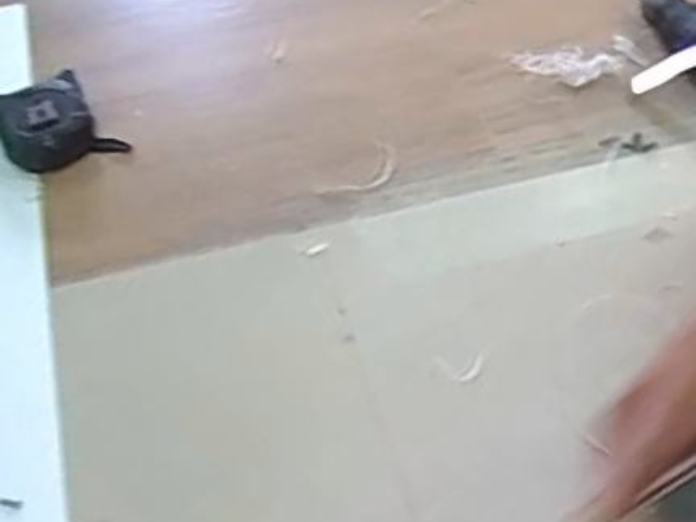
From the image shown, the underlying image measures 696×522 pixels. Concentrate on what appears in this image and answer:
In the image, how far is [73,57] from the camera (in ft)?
3.019

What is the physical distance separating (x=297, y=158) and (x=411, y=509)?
0.338 meters

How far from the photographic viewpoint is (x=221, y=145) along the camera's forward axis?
0.860 metres

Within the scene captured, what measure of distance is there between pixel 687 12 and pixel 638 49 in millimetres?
54

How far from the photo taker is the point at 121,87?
2.938 feet

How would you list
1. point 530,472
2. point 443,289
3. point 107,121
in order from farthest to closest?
point 107,121 > point 443,289 > point 530,472

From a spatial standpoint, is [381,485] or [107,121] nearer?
[381,485]

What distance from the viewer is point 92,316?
74.0cm

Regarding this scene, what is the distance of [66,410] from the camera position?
693 mm

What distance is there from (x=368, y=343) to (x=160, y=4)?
0.452 metres

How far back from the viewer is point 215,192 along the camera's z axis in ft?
2.710

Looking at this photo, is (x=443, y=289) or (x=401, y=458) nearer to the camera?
(x=401, y=458)

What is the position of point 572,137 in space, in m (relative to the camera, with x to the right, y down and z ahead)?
(0.197, -0.108, 0.858)

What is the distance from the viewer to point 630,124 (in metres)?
0.863

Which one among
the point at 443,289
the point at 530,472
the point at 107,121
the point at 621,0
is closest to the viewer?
the point at 530,472

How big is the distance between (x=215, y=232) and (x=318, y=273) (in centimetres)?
9.6

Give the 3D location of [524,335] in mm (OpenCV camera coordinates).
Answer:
(130, 55, 731)

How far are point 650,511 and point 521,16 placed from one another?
0.690m

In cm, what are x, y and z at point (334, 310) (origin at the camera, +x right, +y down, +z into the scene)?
(-1.1, 3.7, 75.5)

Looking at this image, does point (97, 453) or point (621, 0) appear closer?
point (97, 453)

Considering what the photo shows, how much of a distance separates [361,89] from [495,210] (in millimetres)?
186

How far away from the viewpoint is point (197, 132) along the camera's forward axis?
0.869 metres

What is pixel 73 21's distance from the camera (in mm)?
953
